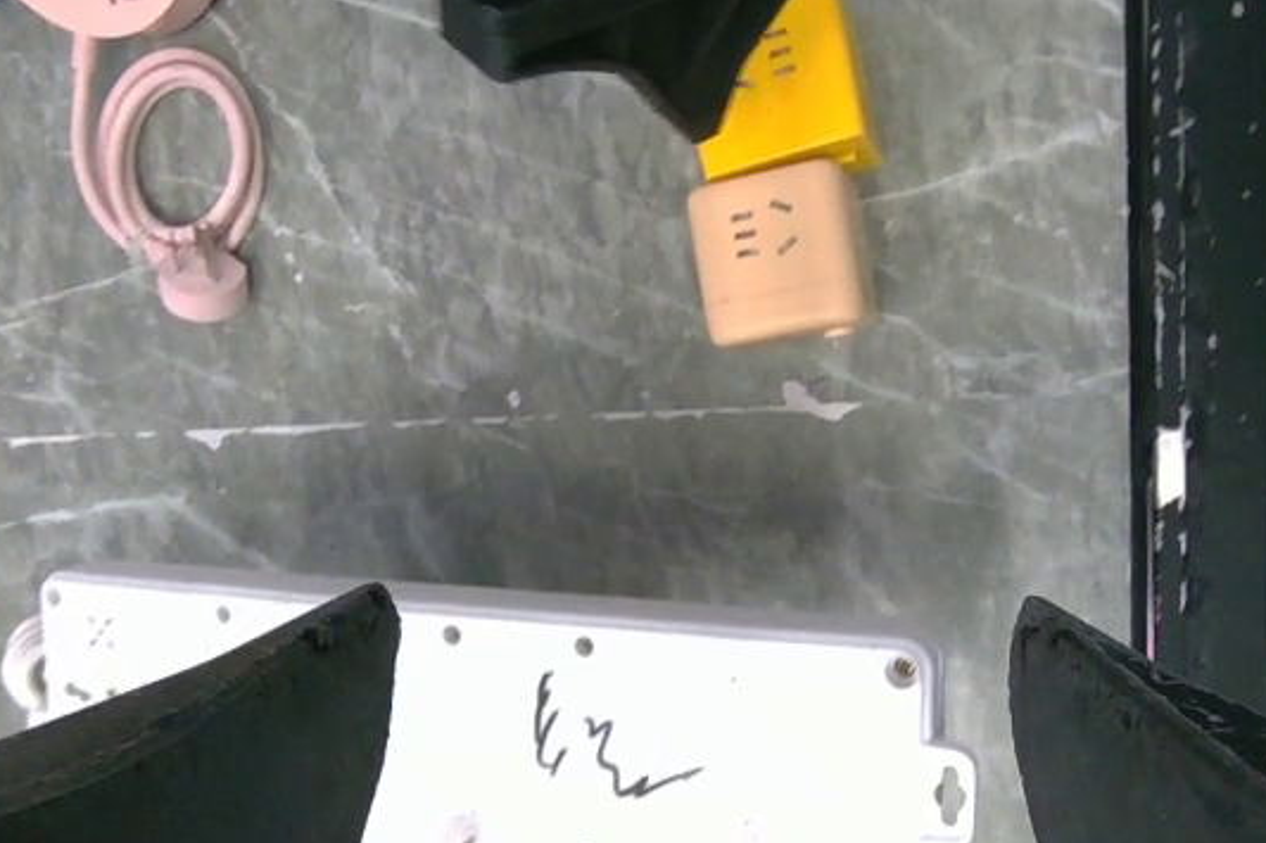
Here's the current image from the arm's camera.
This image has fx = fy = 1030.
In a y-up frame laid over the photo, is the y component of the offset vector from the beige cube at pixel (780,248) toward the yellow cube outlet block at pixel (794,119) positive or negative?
positive
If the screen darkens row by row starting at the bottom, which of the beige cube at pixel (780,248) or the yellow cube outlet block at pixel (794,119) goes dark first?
the beige cube
